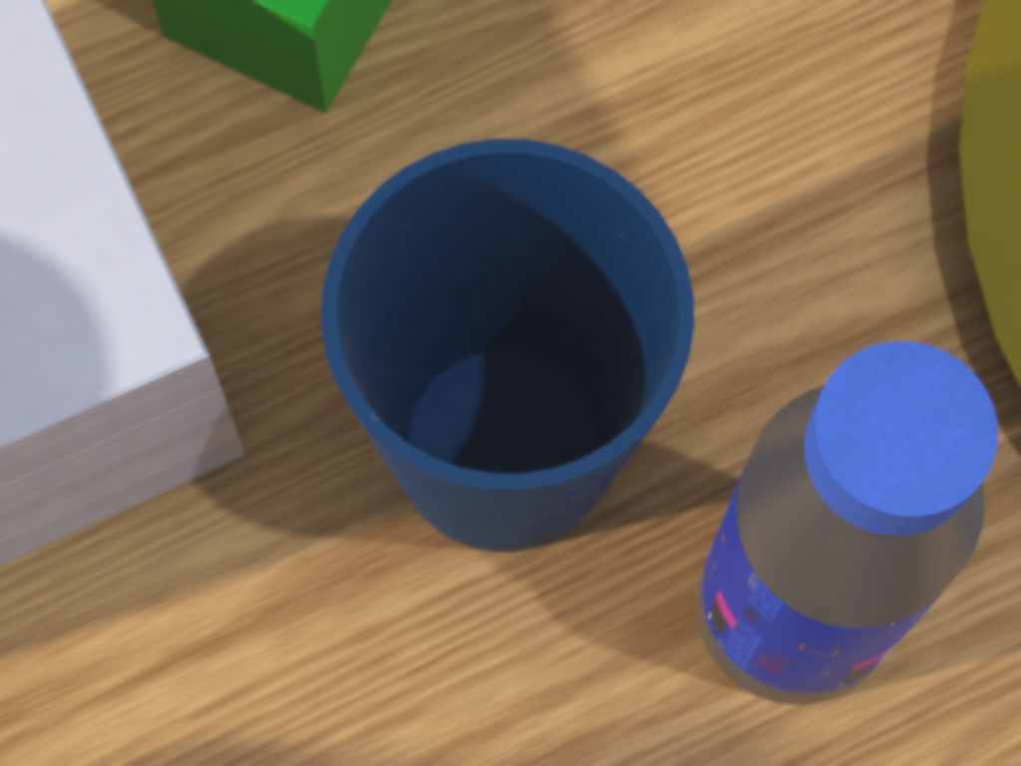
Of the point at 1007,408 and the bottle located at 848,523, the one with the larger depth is the point at 1007,408.
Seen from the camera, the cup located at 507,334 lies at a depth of 49.8 cm.
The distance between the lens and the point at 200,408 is 45.9 cm.
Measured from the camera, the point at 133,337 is 43.4 cm away.
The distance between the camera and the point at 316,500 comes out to 49.8 cm.
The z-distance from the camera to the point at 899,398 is 36.4 cm.
